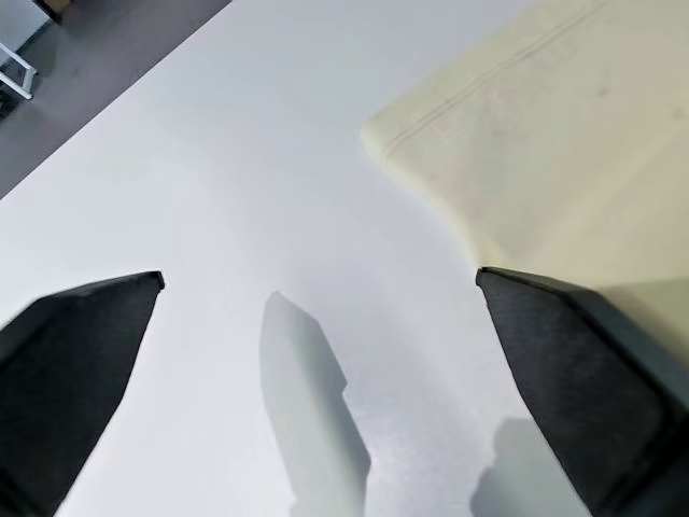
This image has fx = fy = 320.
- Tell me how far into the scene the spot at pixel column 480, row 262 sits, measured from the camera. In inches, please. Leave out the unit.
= 4.4
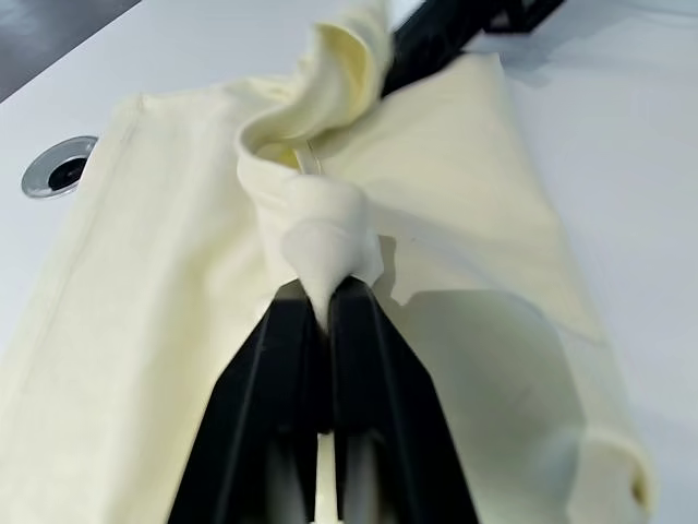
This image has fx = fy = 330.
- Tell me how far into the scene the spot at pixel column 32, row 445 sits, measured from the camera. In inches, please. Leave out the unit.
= 5.4
